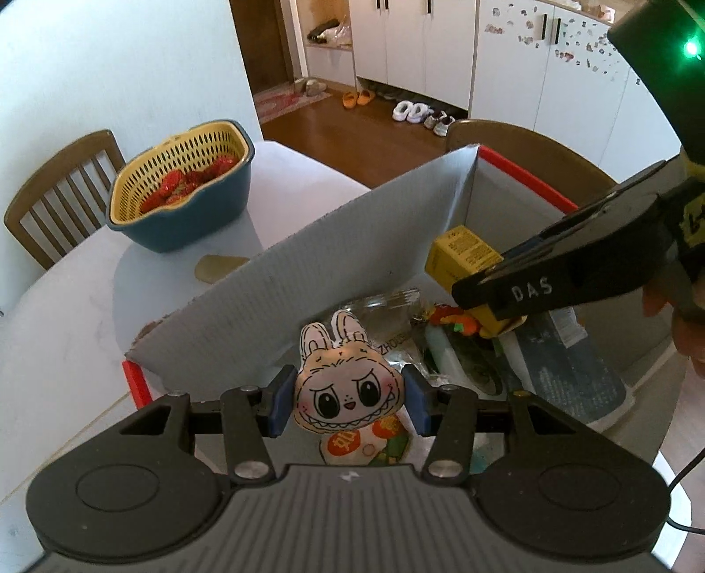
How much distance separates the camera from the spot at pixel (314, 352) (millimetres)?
142 mm, roughly.
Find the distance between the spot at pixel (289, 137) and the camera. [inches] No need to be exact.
76 in or so.
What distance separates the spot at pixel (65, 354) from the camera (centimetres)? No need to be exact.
It's 27 cm away.
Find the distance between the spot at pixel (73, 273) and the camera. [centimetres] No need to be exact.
Roughly 35 cm.
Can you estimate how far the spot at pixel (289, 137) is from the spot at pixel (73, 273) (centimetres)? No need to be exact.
About 187 cm, straight-line.
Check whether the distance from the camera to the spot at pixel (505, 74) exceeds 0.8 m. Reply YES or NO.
YES.
